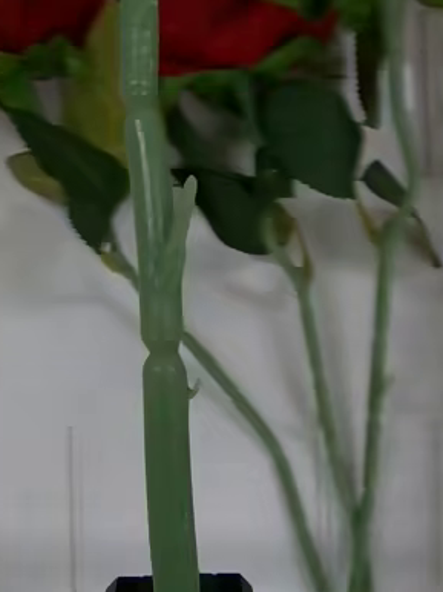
**Question:** Find the depth of the spot at <16, 571>. Measure in mm.
**Answer:** The camera is 259 millimeters from the spot at <16, 571>.

**Question:** For this image, is the spot at <252, 152> less than 500 millimeters away from the camera?
**Answer:** Yes

**Question:** From the camera, how far is the spot at <223, 206>, in mm?
**Answer:** 249 millimeters from the camera.

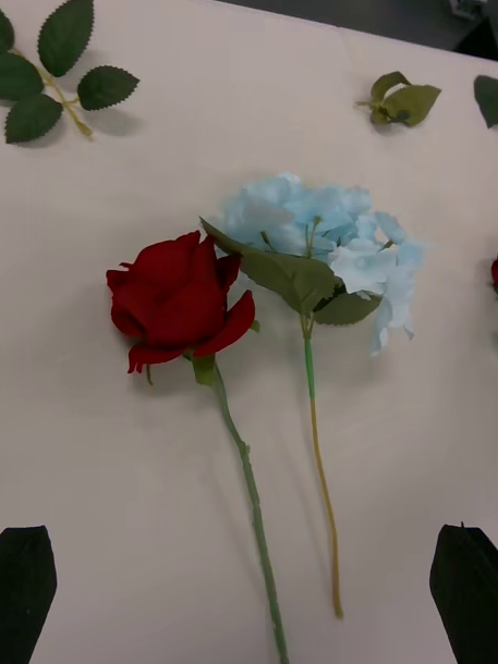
**Question:** Find the depth of the spot at <391, 590>. Measure in mm.
**Answer:** The camera is 331 millimeters from the spot at <391, 590>.

**Question:** For this image, is the spot at <437, 154> less than 330 millimeters away from the camera?
**Answer:** No

**Question:** From the camera, how far is the spot at <330, 154>, in mm?
**Answer:** 417 millimeters from the camera.

